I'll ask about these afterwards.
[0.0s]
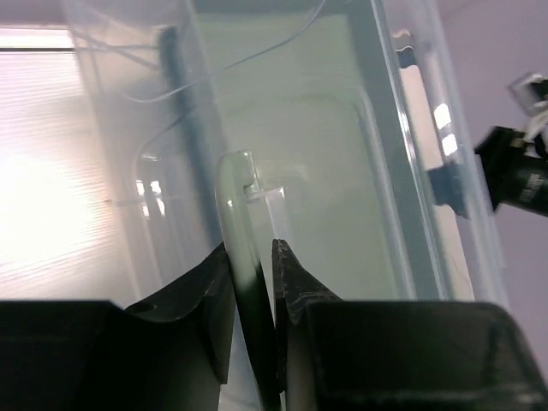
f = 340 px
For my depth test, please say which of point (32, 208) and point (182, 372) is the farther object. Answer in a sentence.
That would be point (32, 208).
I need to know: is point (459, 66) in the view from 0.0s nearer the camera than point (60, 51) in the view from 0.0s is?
no
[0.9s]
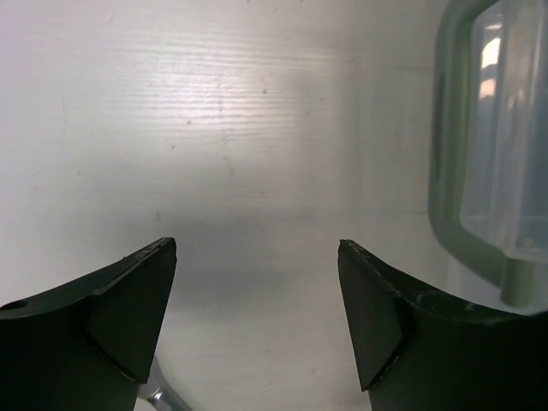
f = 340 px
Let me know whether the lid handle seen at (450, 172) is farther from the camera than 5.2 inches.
yes
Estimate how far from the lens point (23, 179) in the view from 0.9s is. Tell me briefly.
Somewhere near 8.9 inches.
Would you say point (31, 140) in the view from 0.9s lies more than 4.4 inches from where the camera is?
yes
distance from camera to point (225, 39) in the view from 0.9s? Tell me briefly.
About 9.0 inches from the camera.
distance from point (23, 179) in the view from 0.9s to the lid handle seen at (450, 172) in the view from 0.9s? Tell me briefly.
approx 12.7 inches
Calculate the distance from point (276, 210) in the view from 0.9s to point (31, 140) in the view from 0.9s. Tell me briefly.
Just about 6.9 inches.
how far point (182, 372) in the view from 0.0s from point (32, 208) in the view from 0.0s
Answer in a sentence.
It comes to 13.8 inches.
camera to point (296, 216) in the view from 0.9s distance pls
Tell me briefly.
Around 10.4 inches.
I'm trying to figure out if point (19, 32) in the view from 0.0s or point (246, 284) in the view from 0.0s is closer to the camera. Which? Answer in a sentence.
Pretty sure it's point (246, 284) in the view from 0.0s.
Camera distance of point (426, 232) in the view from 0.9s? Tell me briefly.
Close to 11.3 inches.
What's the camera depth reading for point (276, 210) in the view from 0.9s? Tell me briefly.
Around 10.3 inches.
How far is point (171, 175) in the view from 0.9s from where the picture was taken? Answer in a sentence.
I'd estimate 9.5 inches.
